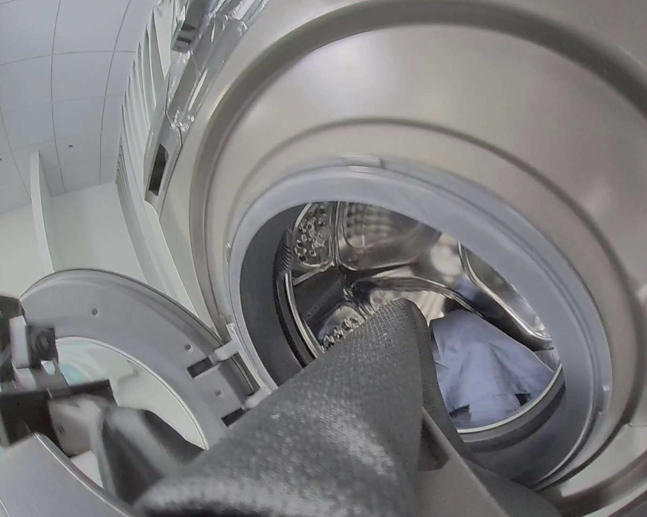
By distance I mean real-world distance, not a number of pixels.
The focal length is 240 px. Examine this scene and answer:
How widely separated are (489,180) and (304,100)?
4.11 inches

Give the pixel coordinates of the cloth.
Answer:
(330, 452)

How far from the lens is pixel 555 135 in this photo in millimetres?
55

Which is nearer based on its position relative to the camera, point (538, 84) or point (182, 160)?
point (538, 84)

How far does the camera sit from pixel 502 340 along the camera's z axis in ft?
0.851

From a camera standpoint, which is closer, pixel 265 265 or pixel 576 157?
pixel 576 157

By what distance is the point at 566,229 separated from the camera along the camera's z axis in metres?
0.062

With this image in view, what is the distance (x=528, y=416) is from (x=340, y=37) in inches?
12.36

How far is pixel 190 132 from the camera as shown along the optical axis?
7.72 inches

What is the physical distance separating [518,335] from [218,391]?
1.494 ft

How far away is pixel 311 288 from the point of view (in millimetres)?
464

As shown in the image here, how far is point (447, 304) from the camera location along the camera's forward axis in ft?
1.309

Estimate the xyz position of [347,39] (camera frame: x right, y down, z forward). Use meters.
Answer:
(0.007, -0.103, 0.089)

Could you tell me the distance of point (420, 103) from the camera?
84mm

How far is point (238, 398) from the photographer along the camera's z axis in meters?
0.282

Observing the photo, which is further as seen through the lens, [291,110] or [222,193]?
[222,193]

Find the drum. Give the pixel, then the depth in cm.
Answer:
(486, 368), 24.2 cm

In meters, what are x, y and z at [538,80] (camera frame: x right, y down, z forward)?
(0.071, -0.062, 0.051)

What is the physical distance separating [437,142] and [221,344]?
12.80 inches
